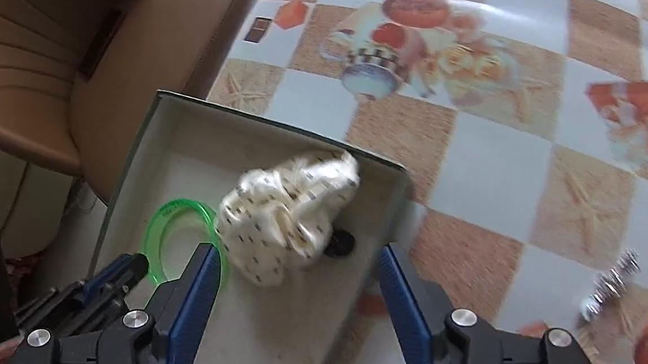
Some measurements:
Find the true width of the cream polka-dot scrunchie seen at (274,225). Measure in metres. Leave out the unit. 0.088
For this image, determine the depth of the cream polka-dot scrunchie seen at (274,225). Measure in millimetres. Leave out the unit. 172
